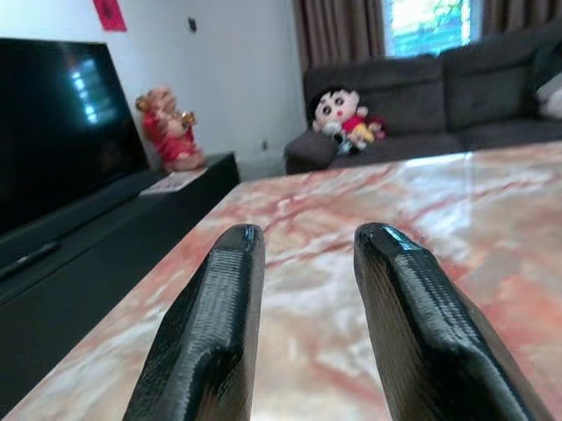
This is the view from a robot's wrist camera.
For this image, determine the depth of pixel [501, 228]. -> 0.418m
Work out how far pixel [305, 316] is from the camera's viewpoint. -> 0.343m
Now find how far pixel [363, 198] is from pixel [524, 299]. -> 0.308m
